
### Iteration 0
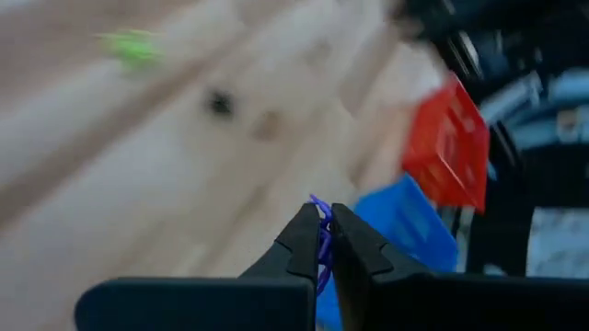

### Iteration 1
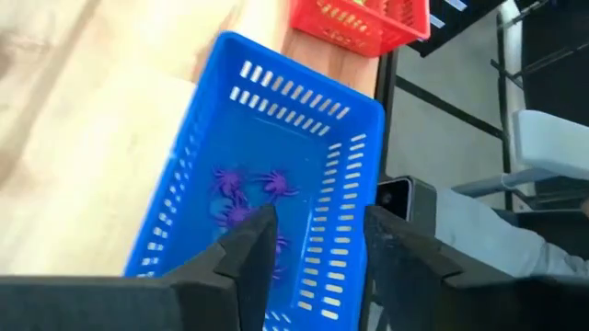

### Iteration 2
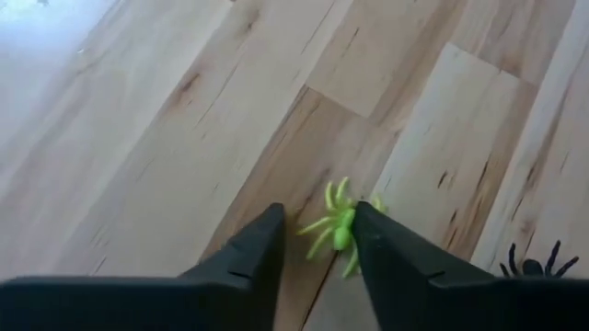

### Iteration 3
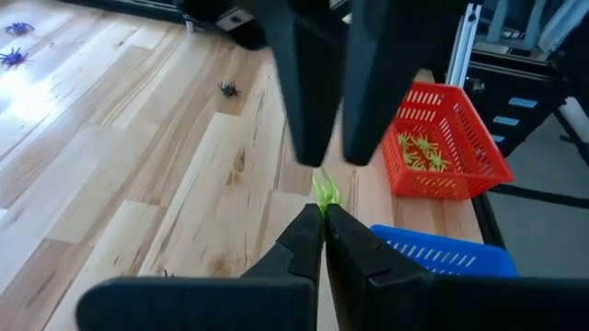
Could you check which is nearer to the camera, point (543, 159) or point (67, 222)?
Point (67, 222)

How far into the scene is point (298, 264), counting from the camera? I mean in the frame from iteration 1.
20.7 centimetres

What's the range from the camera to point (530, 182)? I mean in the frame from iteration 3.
159.7 centimetres

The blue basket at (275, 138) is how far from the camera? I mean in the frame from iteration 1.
22.4 centimetres

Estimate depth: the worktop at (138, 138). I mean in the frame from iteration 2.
9.1 centimetres

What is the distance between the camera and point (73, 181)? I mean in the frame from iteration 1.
16.7 centimetres

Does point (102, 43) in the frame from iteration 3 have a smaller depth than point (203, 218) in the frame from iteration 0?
No

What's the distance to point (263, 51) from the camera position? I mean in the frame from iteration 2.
9.4 centimetres

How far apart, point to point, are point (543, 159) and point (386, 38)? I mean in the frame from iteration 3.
217.5 centimetres

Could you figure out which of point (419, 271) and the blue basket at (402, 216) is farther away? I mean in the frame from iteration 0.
The blue basket at (402, 216)

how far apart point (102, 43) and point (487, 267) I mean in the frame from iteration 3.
55.4 centimetres

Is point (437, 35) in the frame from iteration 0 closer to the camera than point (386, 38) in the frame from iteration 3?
No

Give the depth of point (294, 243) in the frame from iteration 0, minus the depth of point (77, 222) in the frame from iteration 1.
-9.1 centimetres

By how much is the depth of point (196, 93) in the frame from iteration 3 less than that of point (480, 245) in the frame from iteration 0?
183.1 centimetres

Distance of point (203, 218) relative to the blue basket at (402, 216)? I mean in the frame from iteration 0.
20.3 centimetres

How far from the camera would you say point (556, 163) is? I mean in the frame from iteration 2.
8.9 centimetres

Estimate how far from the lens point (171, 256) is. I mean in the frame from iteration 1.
17.6 centimetres

